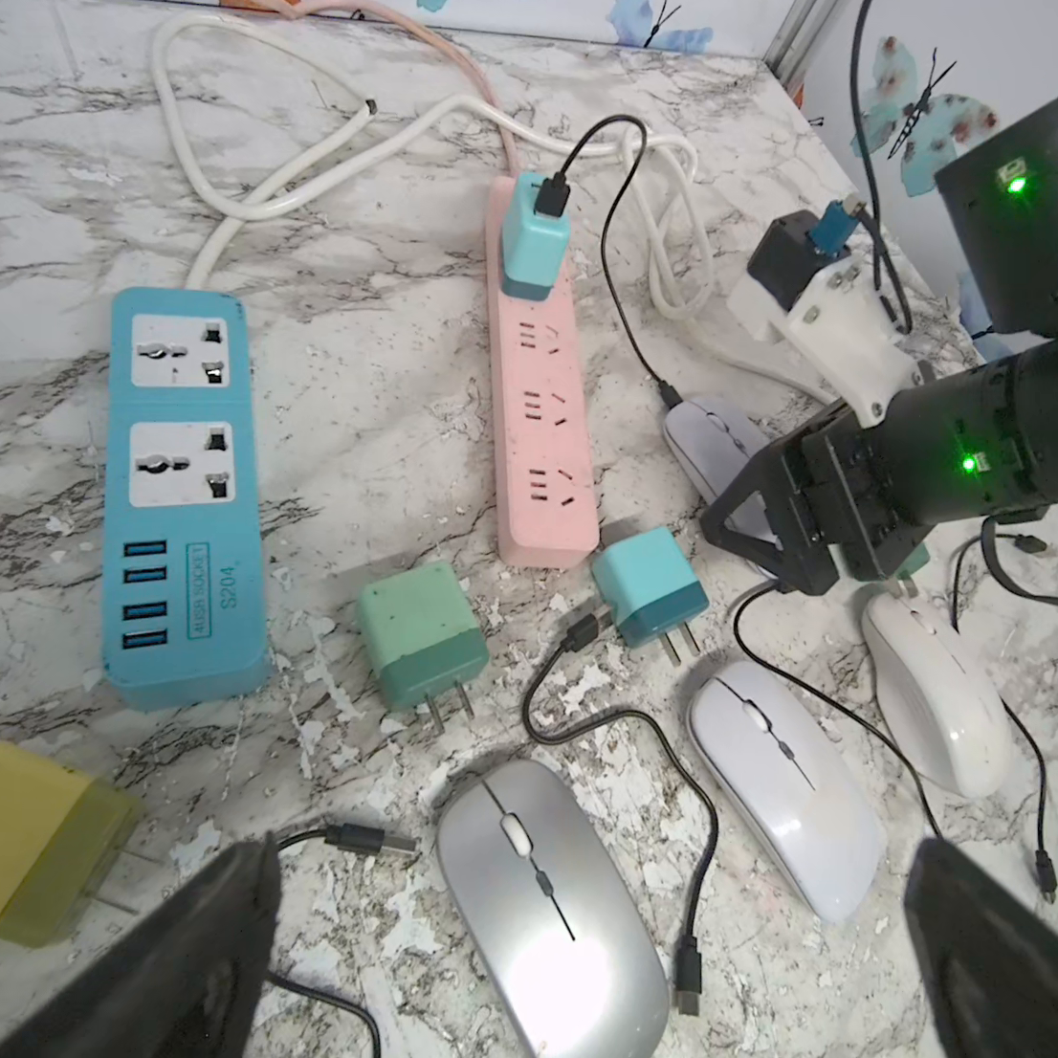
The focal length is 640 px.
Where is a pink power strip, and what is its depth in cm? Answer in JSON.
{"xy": [540, 433], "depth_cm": 31.5}
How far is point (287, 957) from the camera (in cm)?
21.6
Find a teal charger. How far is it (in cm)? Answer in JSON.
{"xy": [531, 234], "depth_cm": 31.5}
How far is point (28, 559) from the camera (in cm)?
23.9
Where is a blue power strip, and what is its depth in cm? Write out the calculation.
Position in the image: (180, 513)
Edges: (163, 289), (189, 704)
Apparent size = sqrt((189 - 163)^2 + (704 - 289)^2) = 416 px
Physical size: about 16.1 cm
Depth = focal length * physical size / apparent size = 640 * 16.1 / 416 = 24.8 cm
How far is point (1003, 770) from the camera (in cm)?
34.0
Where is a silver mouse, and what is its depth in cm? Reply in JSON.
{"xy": [547, 899], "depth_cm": 23.2}
